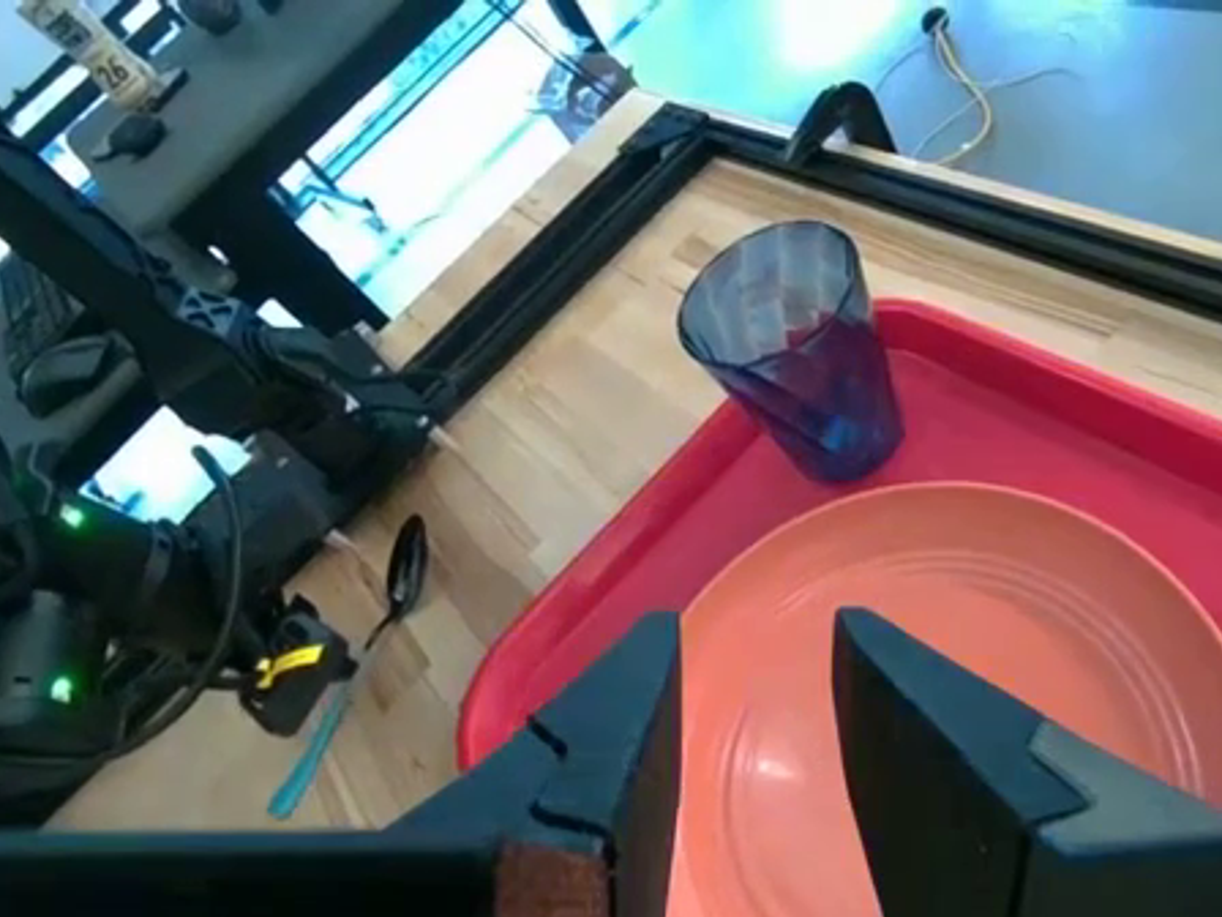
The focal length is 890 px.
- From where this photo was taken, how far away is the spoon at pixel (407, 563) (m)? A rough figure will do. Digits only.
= 0.60
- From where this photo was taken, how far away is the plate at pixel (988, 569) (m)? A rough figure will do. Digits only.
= 0.40
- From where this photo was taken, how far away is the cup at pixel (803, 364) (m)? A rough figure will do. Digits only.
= 0.39
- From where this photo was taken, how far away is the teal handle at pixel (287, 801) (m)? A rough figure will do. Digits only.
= 0.54
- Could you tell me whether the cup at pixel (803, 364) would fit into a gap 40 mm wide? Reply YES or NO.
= NO
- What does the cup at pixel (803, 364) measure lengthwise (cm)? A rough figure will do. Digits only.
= 13
